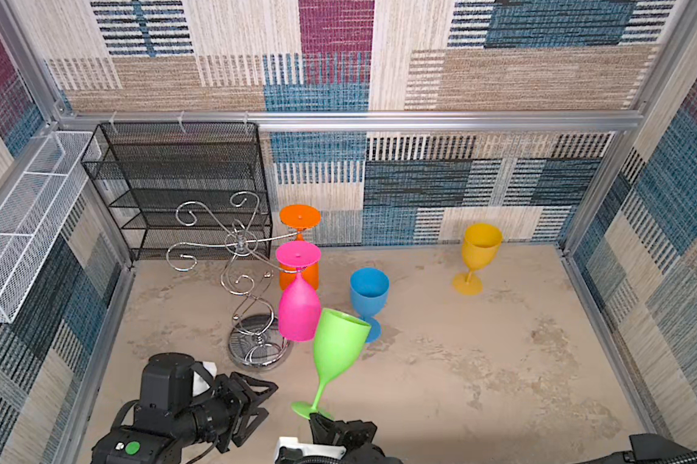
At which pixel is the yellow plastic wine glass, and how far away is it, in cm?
(480, 246), 102.4 cm
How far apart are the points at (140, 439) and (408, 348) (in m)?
0.65
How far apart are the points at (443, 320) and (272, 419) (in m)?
0.46
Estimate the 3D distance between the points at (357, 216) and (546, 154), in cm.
47.2
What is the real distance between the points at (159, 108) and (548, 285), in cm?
99.6
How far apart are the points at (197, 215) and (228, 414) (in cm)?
35.6
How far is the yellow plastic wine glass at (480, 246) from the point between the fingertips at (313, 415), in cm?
55.2
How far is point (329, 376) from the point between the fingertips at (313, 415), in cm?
6.6
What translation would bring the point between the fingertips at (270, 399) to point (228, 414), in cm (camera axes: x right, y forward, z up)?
-4.7, -9.5, -0.1
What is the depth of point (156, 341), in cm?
105.5
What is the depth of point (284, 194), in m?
1.15
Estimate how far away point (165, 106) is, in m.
0.95
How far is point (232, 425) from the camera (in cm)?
65.3
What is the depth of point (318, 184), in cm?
113.2
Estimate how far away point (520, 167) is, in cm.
111.0
